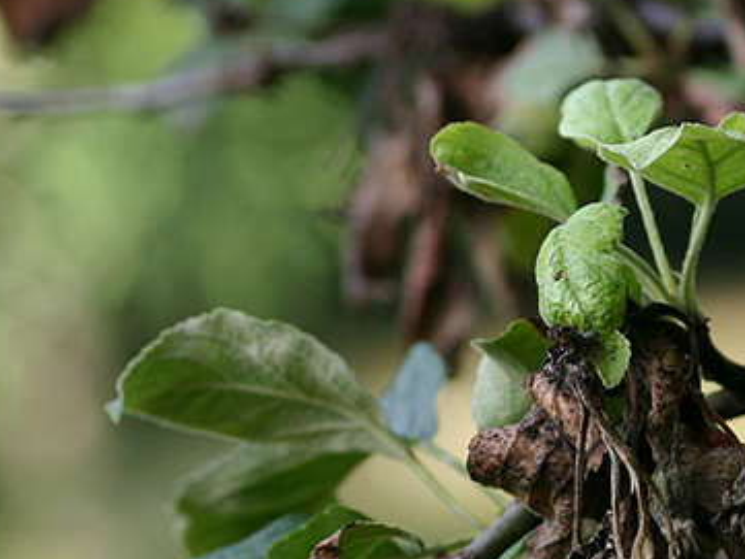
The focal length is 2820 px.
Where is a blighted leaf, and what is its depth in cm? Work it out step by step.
Position in the image: (252, 386)
Edge pixels: (128, 364), (382, 411)
Size in the image = √((382 - 128)² + (411 - 364)²) = 258 px
Physical size ≈ 5.6 cm
Distance = focal length · physical size / size in the image = 2820 · 5.6 / 258 = 61.2 cm
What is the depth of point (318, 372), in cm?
62.2
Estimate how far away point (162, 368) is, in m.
0.598
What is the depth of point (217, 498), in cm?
65.5
